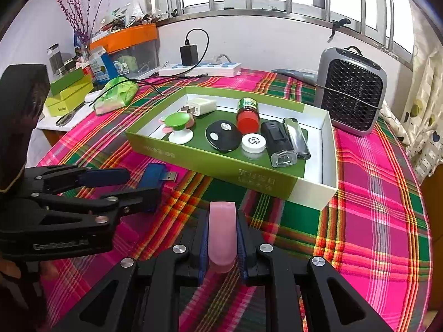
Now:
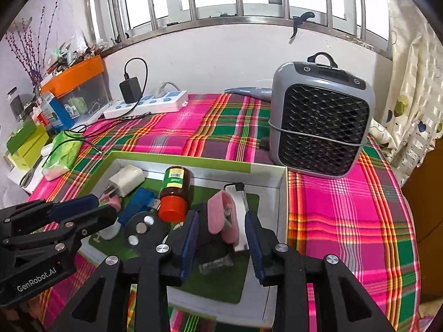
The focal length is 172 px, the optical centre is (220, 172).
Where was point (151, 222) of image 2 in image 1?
[229, 128]
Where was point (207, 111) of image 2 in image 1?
[259, 80]
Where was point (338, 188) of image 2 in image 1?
[362, 142]
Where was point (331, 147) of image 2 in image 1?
[357, 105]
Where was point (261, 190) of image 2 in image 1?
[309, 128]
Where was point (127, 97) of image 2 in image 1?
[185, 60]
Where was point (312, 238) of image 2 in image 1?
[347, 161]
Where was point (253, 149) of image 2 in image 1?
hidden
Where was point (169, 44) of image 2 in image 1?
[224, 24]
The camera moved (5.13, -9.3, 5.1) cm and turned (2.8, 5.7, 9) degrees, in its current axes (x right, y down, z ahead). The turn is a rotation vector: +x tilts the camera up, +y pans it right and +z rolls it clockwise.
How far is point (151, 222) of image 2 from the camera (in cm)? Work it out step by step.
Match in image 1: (229, 128)
Lens distortion: too large to triangulate
Depth by eye ≈ 15.4 cm
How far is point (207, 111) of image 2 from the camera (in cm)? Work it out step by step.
Match in image 1: (259, 80)
Lens distortion: too large to triangulate
Depth by eye ≈ 34.6 cm
